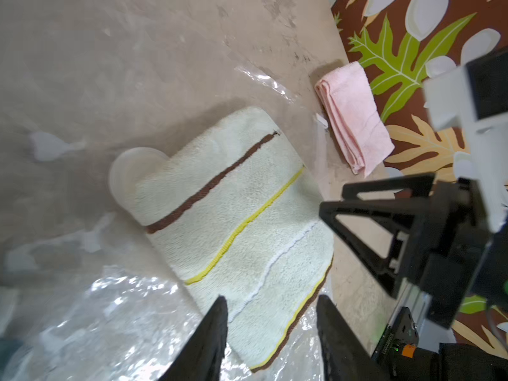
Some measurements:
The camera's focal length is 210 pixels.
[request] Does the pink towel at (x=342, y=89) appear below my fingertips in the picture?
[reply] no
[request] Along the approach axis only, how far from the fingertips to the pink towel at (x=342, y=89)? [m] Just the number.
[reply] 0.361
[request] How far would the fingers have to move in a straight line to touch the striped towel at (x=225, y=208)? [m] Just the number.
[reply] 0.106
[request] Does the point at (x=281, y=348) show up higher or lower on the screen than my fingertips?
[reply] lower
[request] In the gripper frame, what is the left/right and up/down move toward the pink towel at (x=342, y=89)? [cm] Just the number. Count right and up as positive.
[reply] 12.2, 6.1
